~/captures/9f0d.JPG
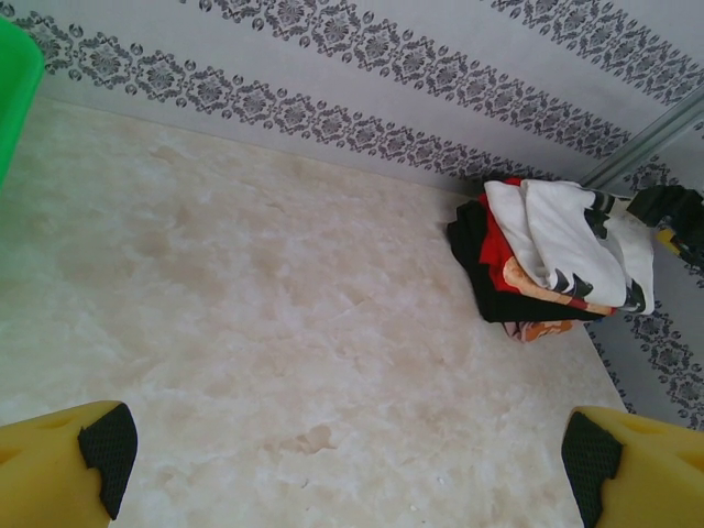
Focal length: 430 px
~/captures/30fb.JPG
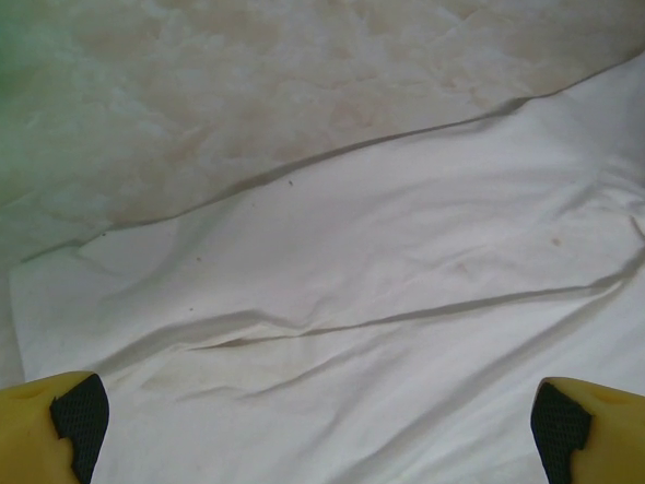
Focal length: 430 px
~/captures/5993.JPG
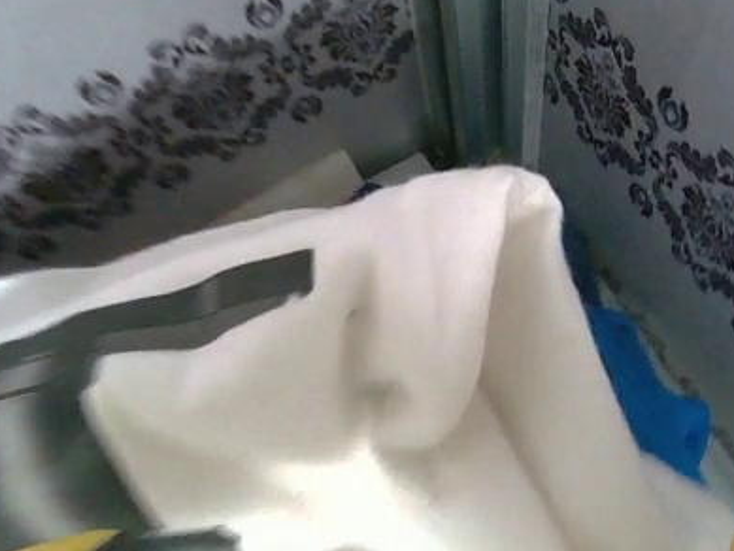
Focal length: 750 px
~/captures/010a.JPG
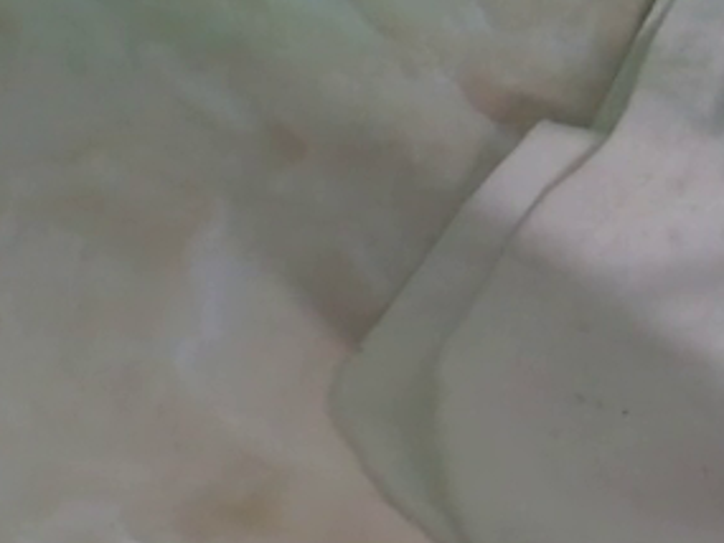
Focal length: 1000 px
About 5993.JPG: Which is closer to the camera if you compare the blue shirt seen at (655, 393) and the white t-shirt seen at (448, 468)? The white t-shirt.
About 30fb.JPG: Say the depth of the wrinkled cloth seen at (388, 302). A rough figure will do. About 311 mm.
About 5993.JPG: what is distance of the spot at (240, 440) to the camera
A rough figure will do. About 115 mm.
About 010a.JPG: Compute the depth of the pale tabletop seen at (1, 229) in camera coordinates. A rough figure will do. About 225 mm.
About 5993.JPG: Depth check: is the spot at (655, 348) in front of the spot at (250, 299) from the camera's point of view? No.
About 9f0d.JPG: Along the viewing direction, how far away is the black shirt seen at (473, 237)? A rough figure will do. About 710 mm.
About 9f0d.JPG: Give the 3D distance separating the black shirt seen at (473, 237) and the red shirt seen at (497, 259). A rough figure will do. About 63 mm.
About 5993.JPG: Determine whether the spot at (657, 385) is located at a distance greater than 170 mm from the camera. Yes.
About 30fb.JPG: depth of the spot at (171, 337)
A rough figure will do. About 286 mm.
